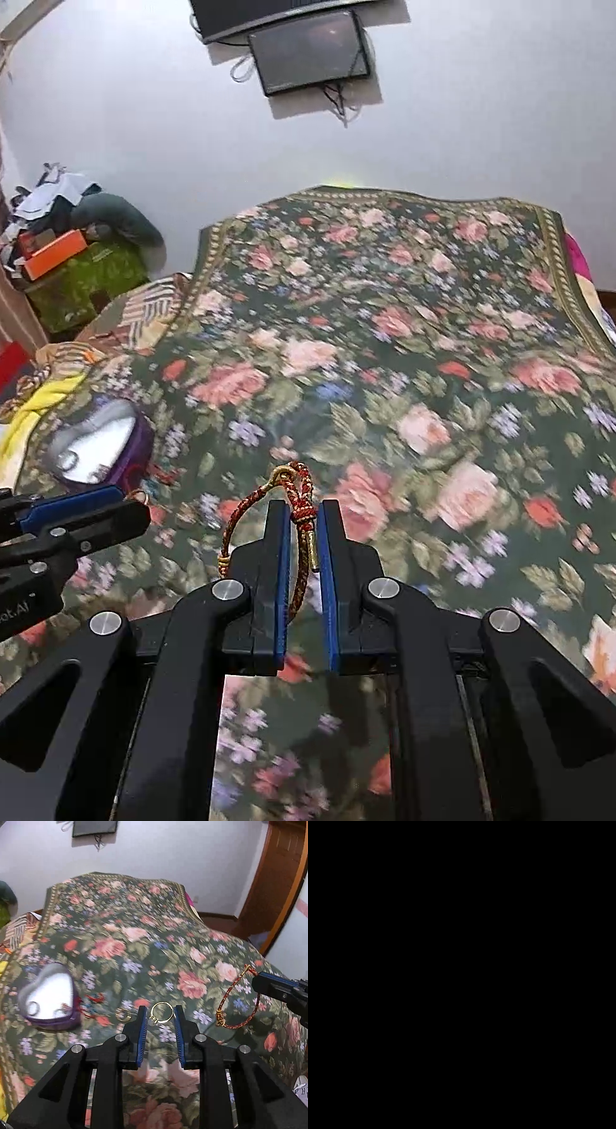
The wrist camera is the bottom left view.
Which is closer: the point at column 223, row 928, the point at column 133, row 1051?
The point at column 133, row 1051 is closest.
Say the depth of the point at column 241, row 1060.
Roughly 53 mm from the viewpoint.
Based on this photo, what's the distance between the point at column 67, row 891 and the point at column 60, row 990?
About 545 mm, straight-line.
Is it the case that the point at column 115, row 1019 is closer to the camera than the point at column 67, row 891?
Yes.
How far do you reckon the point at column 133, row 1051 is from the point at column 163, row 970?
It's about 182 mm.
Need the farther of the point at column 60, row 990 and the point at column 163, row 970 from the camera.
The point at column 163, row 970 is farther.
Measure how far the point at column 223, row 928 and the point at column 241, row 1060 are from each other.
Somewhere around 2078 mm.
